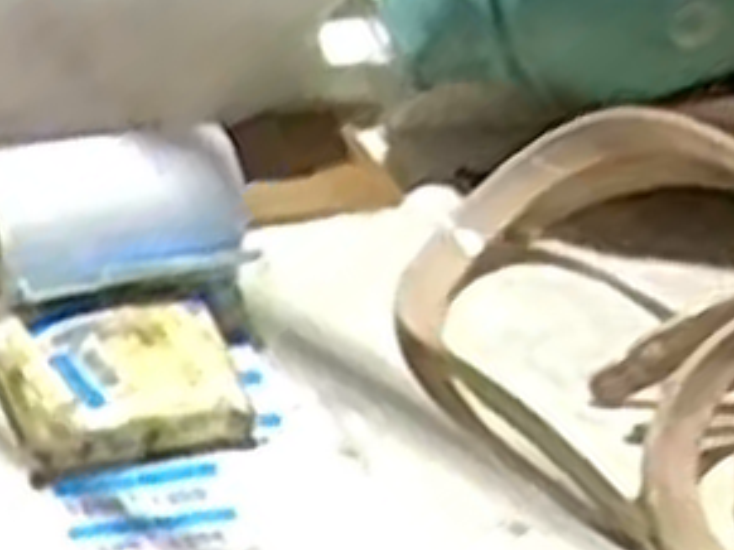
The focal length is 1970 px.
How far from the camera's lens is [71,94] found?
3.075ft

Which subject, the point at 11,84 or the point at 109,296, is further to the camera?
the point at 11,84

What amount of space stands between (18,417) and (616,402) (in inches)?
10.61

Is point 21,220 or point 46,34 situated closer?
point 21,220

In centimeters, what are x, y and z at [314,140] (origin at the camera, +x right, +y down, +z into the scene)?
(-2.8, -7.2, 106.2)

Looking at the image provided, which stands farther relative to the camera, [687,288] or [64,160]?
[687,288]

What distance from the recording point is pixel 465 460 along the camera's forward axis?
0.857 meters

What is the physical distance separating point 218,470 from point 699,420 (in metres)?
0.218

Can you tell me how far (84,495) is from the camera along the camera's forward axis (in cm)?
80.5

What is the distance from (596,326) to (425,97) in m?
0.144

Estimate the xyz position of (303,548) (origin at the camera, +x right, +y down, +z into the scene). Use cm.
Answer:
(-2.5, 11.0, 79.2)

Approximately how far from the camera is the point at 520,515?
2.721 ft

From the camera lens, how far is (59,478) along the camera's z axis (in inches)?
32.25

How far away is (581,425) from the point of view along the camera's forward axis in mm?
861

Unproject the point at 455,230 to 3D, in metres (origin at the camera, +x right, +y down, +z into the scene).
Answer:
(0.040, -0.020, 0.933)

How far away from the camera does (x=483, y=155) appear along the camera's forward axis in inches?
40.24

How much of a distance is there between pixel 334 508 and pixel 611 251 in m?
0.237

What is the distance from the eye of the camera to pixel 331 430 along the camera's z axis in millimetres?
866

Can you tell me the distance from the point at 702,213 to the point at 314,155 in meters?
0.227

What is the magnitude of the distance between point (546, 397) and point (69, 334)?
0.205m

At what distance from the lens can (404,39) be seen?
103.0 cm
